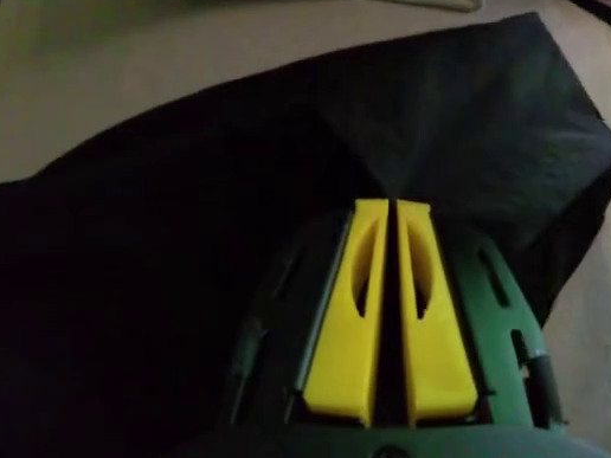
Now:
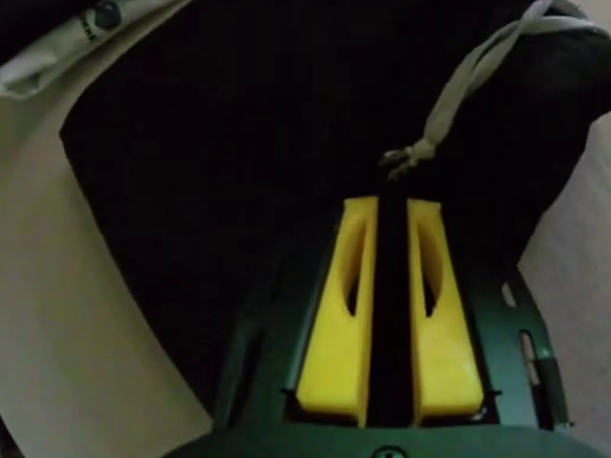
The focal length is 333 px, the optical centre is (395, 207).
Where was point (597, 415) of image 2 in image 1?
[578, 406]
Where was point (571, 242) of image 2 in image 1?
[580, 284]
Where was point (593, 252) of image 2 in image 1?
[590, 294]
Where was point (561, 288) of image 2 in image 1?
[572, 312]
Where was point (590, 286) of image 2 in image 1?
[586, 316]
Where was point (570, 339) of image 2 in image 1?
[572, 347]
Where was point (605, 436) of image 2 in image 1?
[581, 423]
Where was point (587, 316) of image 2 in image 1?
[582, 335]
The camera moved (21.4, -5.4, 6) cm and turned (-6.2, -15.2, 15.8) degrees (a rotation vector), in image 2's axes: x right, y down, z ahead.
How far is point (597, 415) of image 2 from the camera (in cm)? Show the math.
Match in image 1: (578, 406)
Lens distortion: too large to triangulate
Depth by eye ~ 25.1 cm
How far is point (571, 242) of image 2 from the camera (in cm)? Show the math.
Match in image 1: (580, 284)
Lens distortion: too large to triangulate
Depth by eye ~ 28.0 cm
